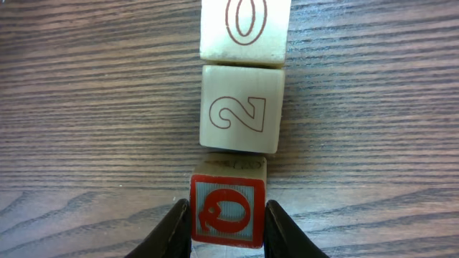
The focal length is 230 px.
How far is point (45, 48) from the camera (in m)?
0.125
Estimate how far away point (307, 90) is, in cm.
10.8
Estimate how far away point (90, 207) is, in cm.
13.9
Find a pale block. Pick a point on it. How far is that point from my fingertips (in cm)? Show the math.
Where the fingertips would meet: at (226, 213), depth ≈ 9.5 cm
Pale block: at (242, 89), depth ≈ 8.3 cm
Forward = object depth - fingertip depth = 8.3 - 9.5 = -1.2 cm
Right of the fingertips ≈ 0.6 cm
Down from the fingertips ≈ -4.8 cm
Distance = √(forward² + right² + down²) = √((-1.2)² + 0.6² + (-4.8)²) = 5.0 cm
